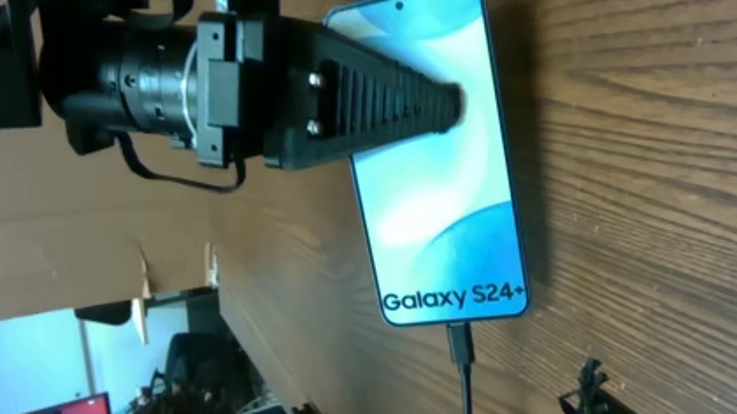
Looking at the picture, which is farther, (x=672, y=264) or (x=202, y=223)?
(x=202, y=223)

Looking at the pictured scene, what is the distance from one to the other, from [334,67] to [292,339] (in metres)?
0.450

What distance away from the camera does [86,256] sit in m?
0.845

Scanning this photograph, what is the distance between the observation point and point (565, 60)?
251 millimetres

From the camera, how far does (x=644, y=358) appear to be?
23.2cm

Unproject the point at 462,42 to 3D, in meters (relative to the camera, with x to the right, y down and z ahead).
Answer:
(0.041, -0.072, 0.248)

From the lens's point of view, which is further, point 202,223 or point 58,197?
point 202,223

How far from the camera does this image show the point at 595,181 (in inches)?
9.63

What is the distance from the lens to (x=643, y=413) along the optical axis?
0.236 meters

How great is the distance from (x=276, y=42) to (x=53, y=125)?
0.689 meters

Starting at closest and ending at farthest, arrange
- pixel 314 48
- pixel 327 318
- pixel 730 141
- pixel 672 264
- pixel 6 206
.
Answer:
pixel 730 141 < pixel 672 264 < pixel 314 48 < pixel 327 318 < pixel 6 206

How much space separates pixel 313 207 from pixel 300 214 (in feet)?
0.116

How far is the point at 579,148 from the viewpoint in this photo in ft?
0.818

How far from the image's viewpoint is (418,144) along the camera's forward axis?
0.262m

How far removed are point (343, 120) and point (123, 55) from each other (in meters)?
0.110

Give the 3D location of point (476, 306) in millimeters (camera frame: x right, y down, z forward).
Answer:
(51, 47, 267)

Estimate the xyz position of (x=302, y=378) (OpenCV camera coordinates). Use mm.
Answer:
(-71, 187, 629)

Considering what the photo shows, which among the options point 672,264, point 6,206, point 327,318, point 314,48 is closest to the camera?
point 672,264

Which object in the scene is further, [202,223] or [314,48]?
[202,223]

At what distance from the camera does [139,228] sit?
87.6 cm

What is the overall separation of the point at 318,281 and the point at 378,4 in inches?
13.39

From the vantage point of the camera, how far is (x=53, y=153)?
2.644 ft

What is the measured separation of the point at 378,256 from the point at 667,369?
5.34 inches
